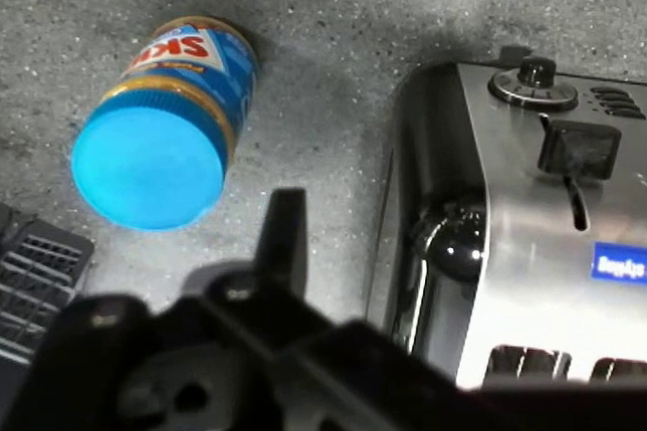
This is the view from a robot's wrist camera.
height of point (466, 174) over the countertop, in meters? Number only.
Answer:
0.150
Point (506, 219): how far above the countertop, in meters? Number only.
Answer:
0.178
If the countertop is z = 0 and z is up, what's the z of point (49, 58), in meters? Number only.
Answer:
0.000
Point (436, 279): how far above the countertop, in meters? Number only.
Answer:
0.178
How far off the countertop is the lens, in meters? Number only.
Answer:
0.434
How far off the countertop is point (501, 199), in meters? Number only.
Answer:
0.170
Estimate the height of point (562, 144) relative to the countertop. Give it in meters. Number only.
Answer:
0.144
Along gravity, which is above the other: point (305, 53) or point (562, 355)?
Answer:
point (562, 355)
